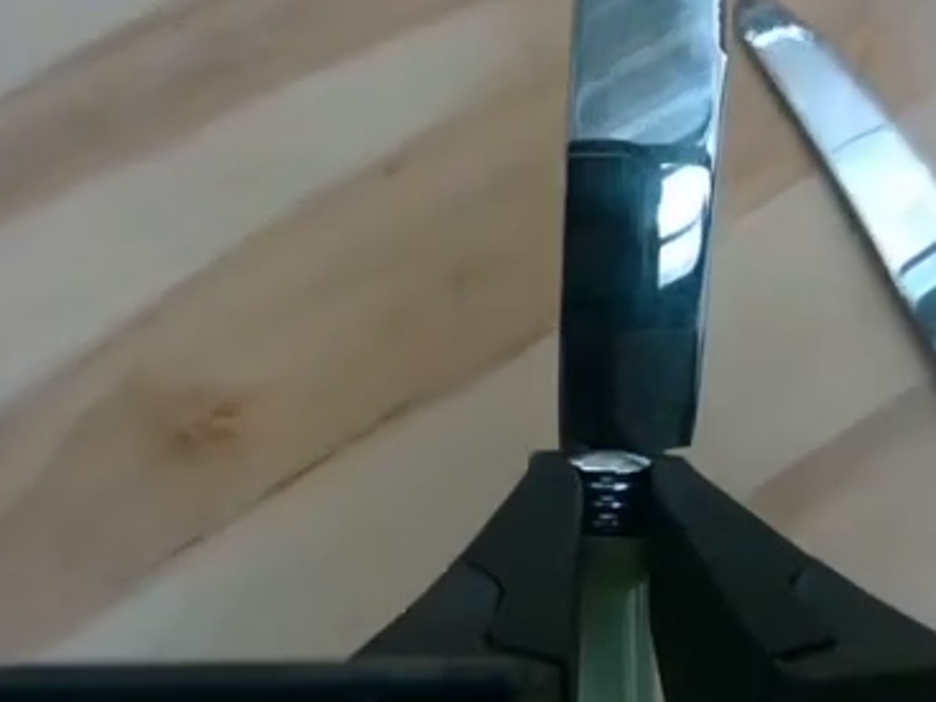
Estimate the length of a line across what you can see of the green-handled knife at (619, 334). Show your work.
Real size ≈ 1.7 cm
Endpoints: (560, 332), (703, 339)
Apparent size = √((703 − 560)² + (339 − 332)²) = 143 px
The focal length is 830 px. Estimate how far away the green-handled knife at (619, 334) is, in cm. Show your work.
Depth = focal length × real size ÷ apparent size = 830 × 1.7 ÷ 143 = 9.9 cm
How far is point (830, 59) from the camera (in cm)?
15.0
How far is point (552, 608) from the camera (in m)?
0.07
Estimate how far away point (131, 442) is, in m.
0.15
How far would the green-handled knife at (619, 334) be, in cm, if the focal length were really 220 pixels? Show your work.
Depth = focal length × real size ÷ apparent size = 220 × 1.7 ÷ 143 = 2.6 cm
